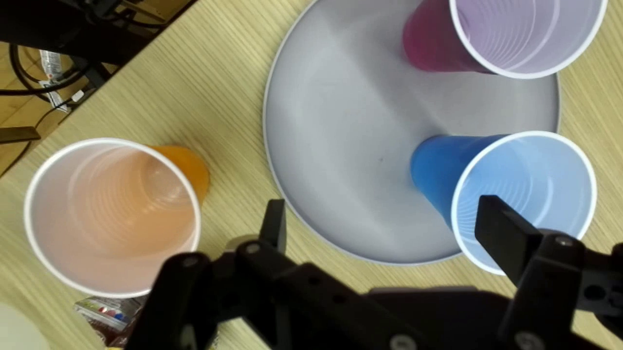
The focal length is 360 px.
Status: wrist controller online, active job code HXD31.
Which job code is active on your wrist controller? The active job code is HXD31.
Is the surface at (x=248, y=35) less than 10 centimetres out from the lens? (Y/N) N
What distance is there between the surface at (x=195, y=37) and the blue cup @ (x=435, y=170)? about 21.8 centimetres
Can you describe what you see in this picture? I see three colored cups and a round grey plate on a light wood-grain table, with my black gripper at the bottom of the view.
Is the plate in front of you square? No, it's round.
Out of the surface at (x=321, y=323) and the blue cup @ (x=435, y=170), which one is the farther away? the blue cup @ (x=435, y=170)
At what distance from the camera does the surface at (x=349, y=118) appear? about 31.7 centimetres
